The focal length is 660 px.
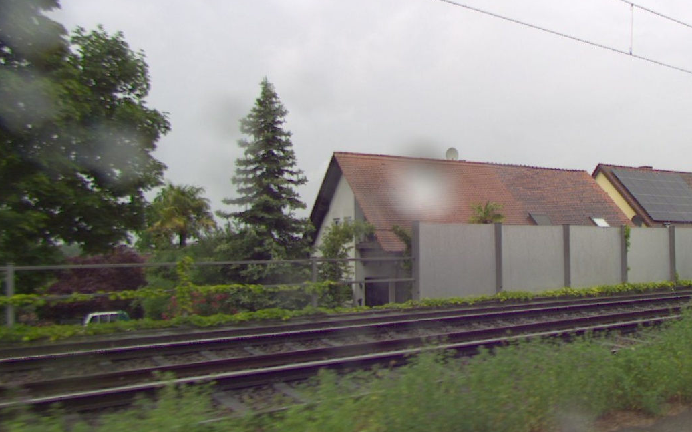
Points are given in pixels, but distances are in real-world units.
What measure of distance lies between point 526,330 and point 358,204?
23.1 meters

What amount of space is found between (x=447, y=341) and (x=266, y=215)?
15223 mm

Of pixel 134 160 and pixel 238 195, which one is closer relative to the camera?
pixel 134 160

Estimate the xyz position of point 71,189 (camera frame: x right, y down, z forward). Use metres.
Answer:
(-4.94, -0.46, 13.19)

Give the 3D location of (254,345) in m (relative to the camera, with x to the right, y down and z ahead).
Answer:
(-1.36, 1.90, 10.41)

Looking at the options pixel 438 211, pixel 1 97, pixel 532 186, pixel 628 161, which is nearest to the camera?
pixel 1 97

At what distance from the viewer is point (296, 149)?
2522cm

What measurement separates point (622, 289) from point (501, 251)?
459 cm

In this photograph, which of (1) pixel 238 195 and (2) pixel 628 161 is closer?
(1) pixel 238 195

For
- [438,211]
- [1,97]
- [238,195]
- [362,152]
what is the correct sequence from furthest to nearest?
[362,152], [438,211], [238,195], [1,97]

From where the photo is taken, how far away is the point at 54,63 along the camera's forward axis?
44.6 ft

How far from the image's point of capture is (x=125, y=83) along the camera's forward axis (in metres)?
14.4

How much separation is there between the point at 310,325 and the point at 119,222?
4.62m

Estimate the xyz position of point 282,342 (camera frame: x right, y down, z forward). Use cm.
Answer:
(-96, 191, 1064)

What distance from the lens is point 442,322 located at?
40.8 feet

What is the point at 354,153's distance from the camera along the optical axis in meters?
34.7

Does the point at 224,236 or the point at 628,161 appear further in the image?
the point at 628,161

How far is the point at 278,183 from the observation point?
2537 centimetres

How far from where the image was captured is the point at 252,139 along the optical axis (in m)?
26.0

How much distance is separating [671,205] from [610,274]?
98.6 feet

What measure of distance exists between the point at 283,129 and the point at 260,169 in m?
1.69

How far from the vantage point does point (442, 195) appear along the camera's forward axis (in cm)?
3441

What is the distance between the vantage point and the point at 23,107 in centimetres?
1198
